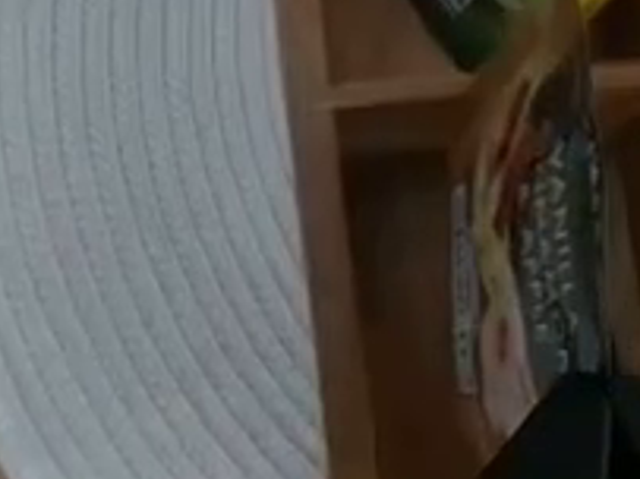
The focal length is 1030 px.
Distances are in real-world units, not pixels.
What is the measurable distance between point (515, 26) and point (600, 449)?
137mm

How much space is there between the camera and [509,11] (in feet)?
0.67

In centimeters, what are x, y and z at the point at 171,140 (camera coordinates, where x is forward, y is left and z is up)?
(23.2, 3.1, 2.2)

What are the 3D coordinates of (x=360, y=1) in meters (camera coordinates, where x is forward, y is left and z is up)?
(0.231, -0.010, 0.053)

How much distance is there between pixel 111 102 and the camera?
23.3 centimetres

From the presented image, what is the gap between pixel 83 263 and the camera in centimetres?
22.8

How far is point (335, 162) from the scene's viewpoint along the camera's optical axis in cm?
18.1

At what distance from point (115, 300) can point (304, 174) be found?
0.06 m

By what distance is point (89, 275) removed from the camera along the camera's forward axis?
0.23m

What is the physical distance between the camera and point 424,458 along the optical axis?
0.678 ft

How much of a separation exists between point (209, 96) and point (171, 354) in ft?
0.19

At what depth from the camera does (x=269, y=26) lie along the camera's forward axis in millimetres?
236

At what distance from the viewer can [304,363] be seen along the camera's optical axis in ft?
0.73

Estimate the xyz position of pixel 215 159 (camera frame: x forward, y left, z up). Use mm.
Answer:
(231, 21, 17)

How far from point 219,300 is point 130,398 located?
2.7 cm

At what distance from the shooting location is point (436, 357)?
0.696 ft

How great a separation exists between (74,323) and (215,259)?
31 millimetres
